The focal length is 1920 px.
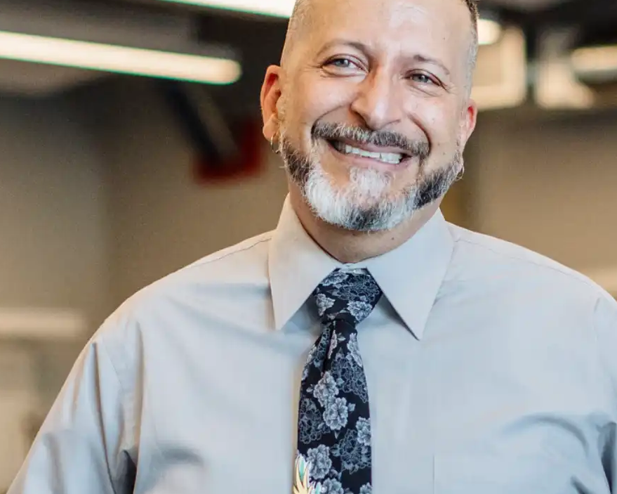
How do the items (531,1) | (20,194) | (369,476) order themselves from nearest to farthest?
(369,476) → (531,1) → (20,194)

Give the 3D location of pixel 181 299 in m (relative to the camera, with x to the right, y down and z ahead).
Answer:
(-0.13, 0.05, 2.03)

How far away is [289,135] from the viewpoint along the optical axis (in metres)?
1.98

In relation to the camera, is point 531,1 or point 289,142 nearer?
point 289,142

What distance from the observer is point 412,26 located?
1.93 m

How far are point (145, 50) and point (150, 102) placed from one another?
8.37ft

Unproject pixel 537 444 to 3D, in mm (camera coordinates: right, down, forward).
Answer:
(228, 196, 1904)

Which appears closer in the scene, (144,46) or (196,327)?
(196,327)

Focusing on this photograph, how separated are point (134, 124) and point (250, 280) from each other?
11.0 m

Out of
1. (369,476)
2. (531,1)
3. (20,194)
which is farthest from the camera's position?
(20,194)

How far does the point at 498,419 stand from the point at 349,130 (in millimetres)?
323

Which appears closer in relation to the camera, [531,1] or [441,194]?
[441,194]

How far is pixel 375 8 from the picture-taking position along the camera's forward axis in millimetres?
1927

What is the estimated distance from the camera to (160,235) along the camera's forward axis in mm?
12758

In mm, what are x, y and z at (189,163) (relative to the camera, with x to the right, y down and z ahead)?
(-781, -548, 12598)

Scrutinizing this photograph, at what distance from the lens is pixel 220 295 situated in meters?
2.03

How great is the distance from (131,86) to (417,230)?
36.4ft

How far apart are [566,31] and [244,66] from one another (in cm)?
203

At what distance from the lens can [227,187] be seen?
1229 centimetres

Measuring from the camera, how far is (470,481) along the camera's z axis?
1878 mm

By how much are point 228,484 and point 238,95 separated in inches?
390

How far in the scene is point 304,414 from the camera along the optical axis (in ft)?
6.28

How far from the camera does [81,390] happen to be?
2036 millimetres
